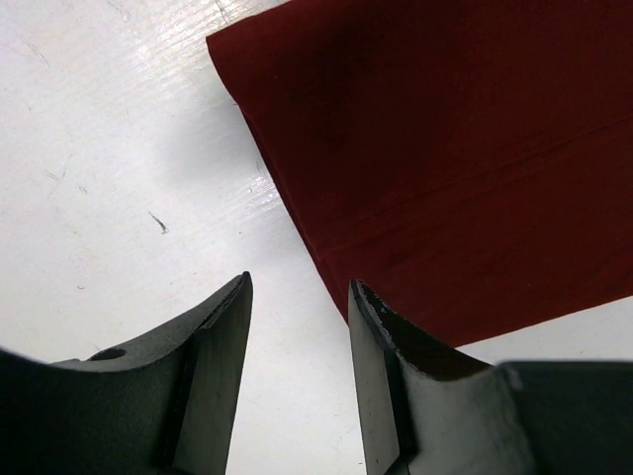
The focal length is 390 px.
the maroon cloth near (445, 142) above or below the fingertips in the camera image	above
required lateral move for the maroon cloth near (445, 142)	right
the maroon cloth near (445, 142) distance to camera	18.3cm
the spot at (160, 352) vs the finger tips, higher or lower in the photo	lower
